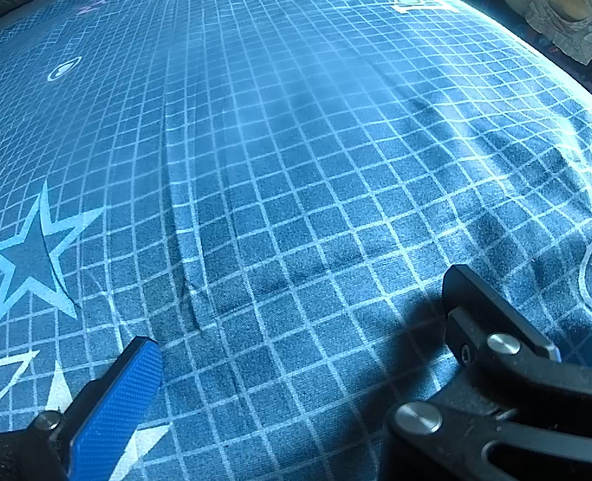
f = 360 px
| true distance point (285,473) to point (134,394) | 5 cm |
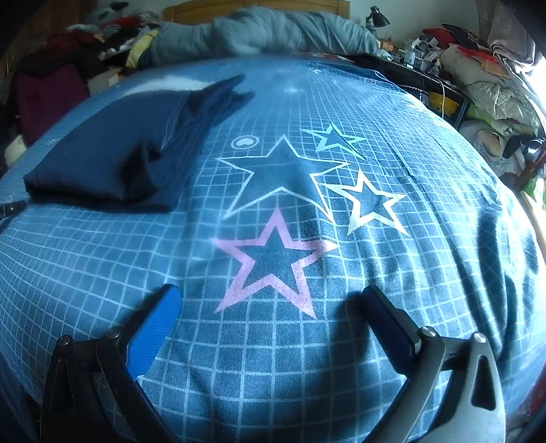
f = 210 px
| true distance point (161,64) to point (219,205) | 129 cm |
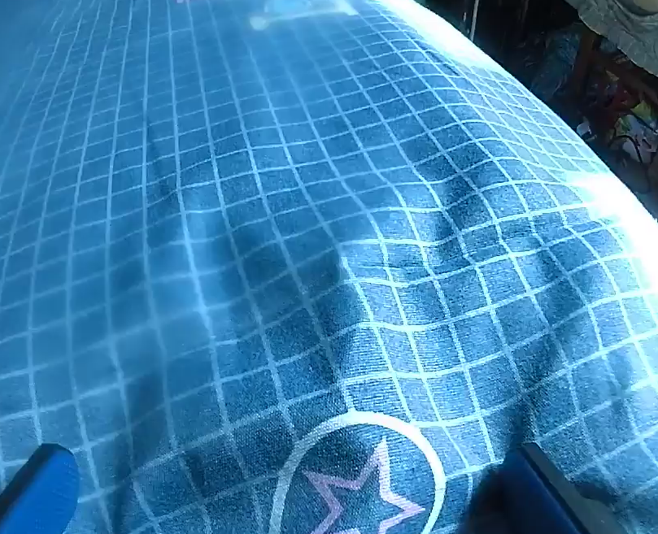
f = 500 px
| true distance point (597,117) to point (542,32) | 27 cm |
